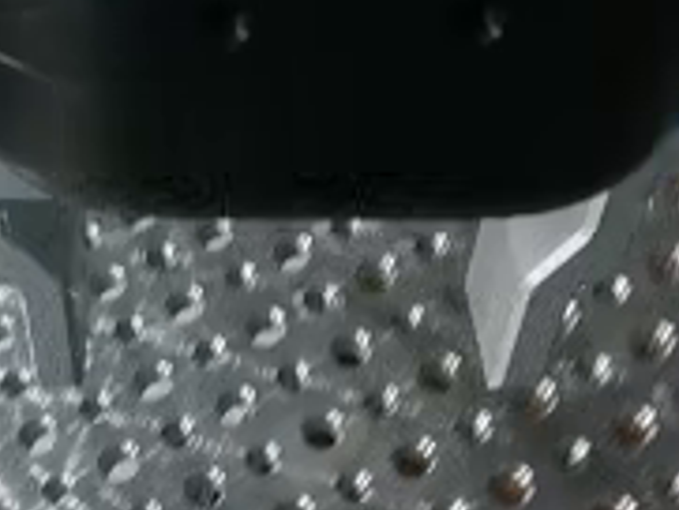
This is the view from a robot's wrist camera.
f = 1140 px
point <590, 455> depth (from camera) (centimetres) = 24.2
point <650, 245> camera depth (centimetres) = 26.5
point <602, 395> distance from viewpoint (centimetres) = 24.9
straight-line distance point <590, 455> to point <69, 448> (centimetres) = 11.0
